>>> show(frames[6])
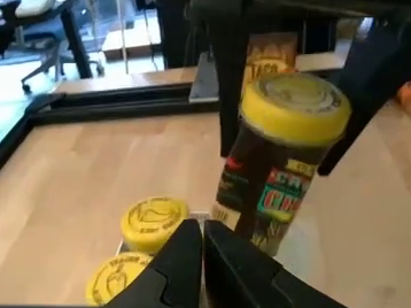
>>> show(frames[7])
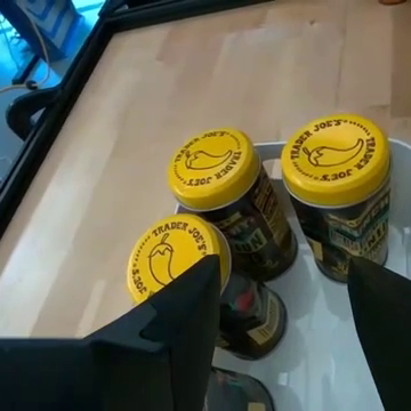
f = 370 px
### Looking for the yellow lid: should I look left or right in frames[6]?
right

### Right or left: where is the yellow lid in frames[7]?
right

